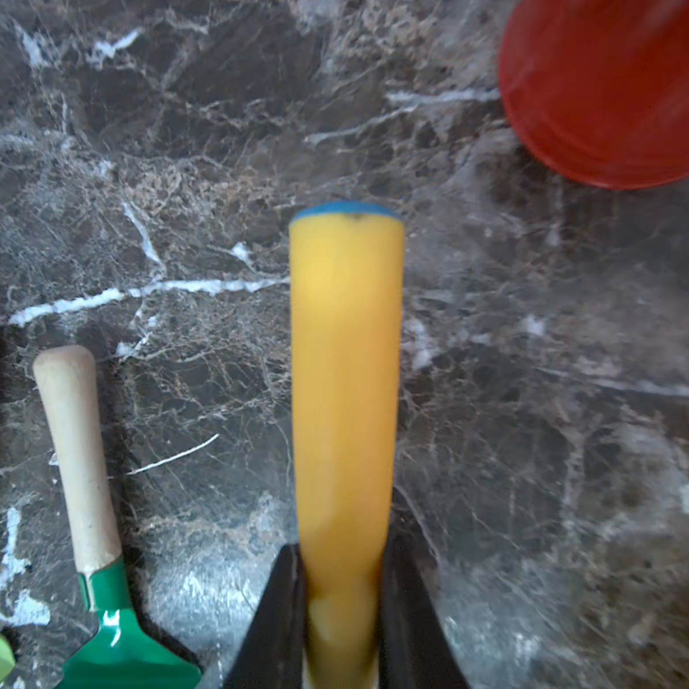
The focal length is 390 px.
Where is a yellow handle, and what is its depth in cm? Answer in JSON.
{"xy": [345, 247], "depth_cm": 7.8}
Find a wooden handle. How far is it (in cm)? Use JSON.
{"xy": [61, 367], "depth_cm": 16.1}
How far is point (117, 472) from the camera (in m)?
0.18
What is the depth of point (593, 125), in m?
0.12
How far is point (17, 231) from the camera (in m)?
0.20
